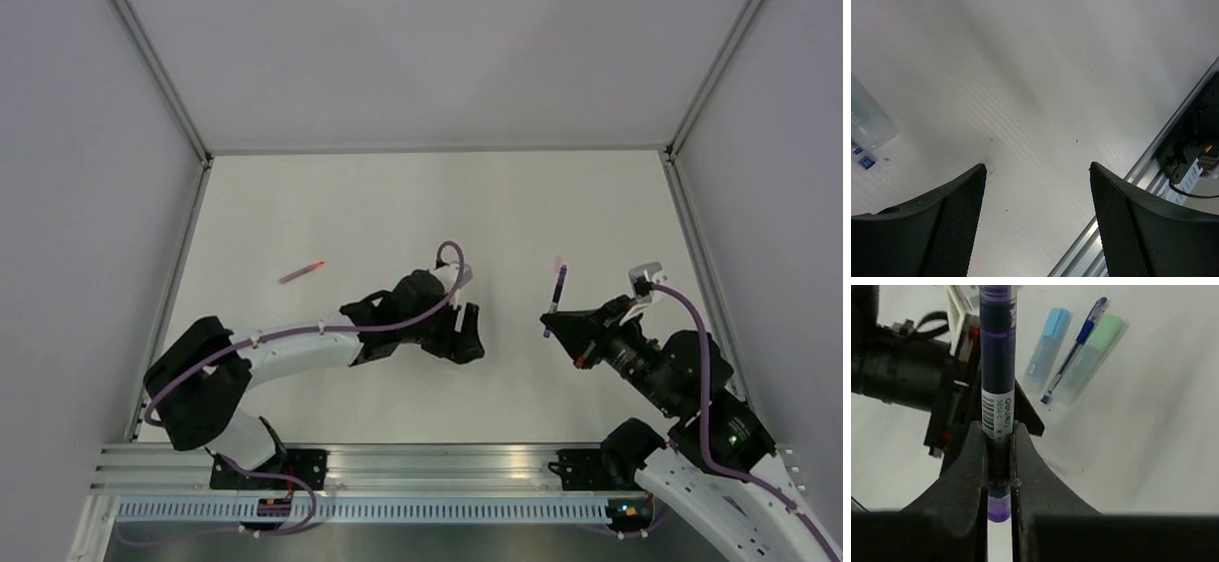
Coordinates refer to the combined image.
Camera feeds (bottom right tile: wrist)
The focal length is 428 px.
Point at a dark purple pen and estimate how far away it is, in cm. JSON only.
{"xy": [996, 318], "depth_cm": 10.7}
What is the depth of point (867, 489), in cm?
54.4
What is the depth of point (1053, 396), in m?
0.478
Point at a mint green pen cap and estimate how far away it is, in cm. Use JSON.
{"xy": [1098, 352], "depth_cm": 47.8}
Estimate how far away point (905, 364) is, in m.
0.309
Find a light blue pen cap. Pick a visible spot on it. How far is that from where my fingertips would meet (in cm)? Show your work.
Where the fingertips would meet: pixel (1000, 432), depth ≈ 14.9 cm
Light blue pen cap: pixel (1049, 345), depth ≈ 51.3 cm
Forward = object depth − fingertip depth = 51.3 − 14.9 = 36.4 cm
Right of the fingertips ≈ 5.3 cm
Down from the fingertips ≈ -5.3 cm
Distance = √(forward² + right² + down²) = √(36.4² + 5.3² + (-5.3)²) = 37.2 cm
